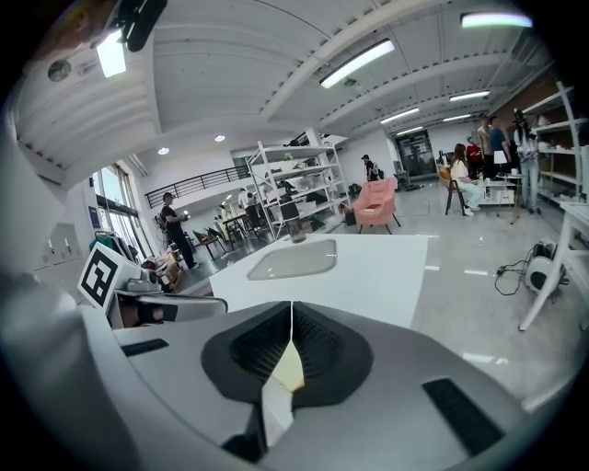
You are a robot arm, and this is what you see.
- depth at point (400, 213) (feet): 9
- which farther point (337, 114) vs point (280, 288): point (337, 114)
- real distance point (213, 132) to point (275, 191) (feet): 6
- depth to point (275, 191) (feet): 7
- point (213, 132) z distance from camera (feet): 7
- proximity winner point (171, 262) vs point (225, 295): point (225, 295)
- point (400, 213)–point (171, 262) distance (feet): 17
